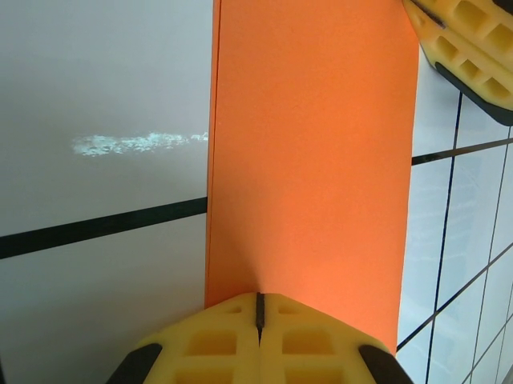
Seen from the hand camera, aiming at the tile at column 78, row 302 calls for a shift up.
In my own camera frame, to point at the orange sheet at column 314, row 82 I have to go up.
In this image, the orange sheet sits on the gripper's right.
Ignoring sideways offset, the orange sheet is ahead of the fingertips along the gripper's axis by 3.3 cm.
